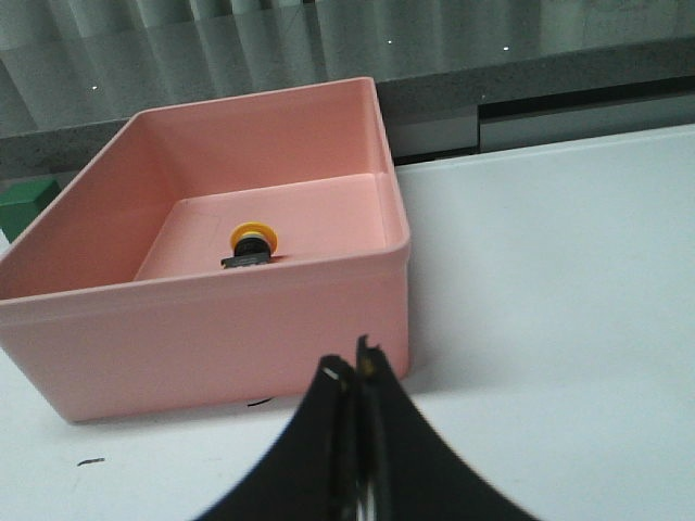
### I want to know how far the button located at 252,243 is from the camera. (in centimetres) Round it. Just the number.
42

### Give me the depth of point 580,267. (in centimetres) Round it. Just the number.
39

### What distance separates the pink bin located at 272,316 from the camera? (in centimetres) Round it. Just the number.
29

### Looking at this photo, is point 165,401 farther from the camera than point 117,219?
no

### How far off is point 583,205 from whoever took this picture? (in centimetres) Round it. Just the number.
46

